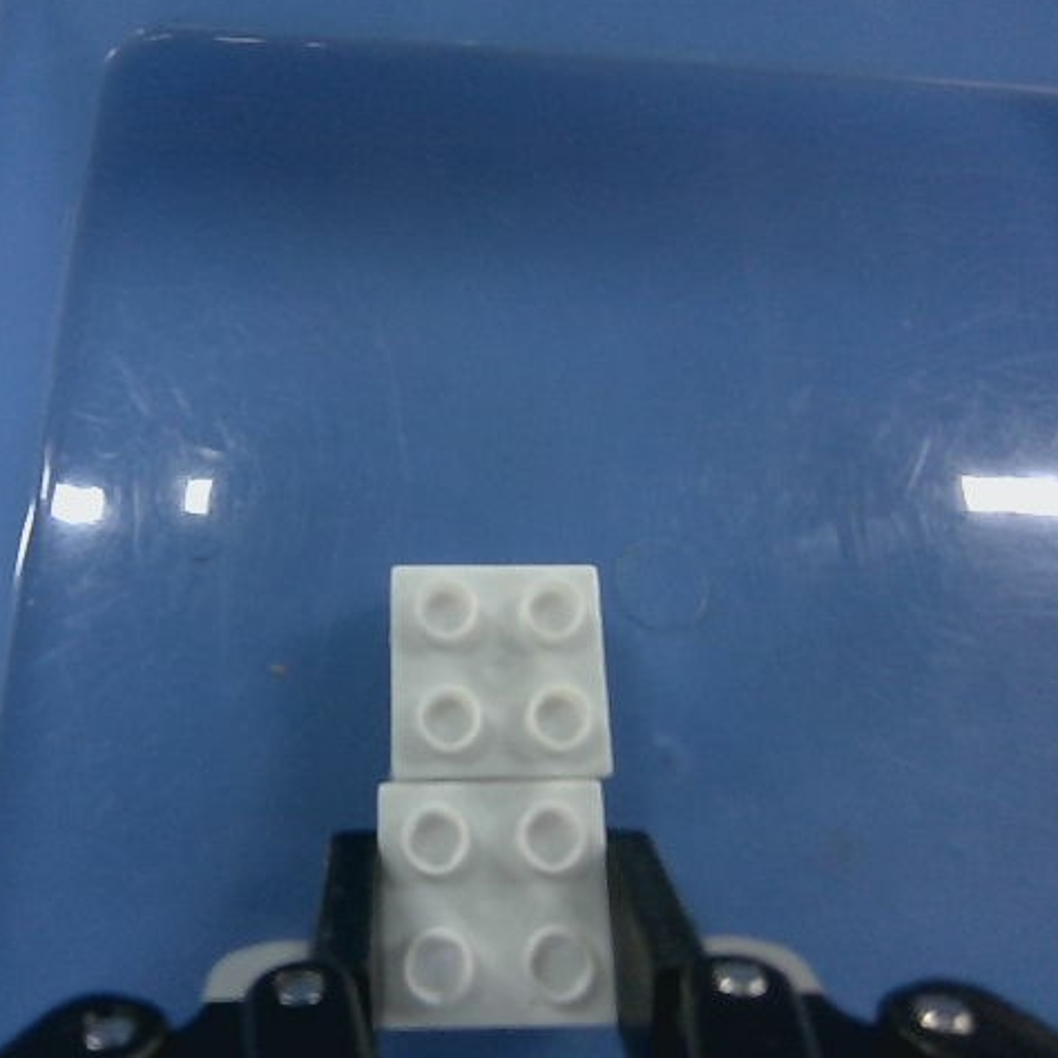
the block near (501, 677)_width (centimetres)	3
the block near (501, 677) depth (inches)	6
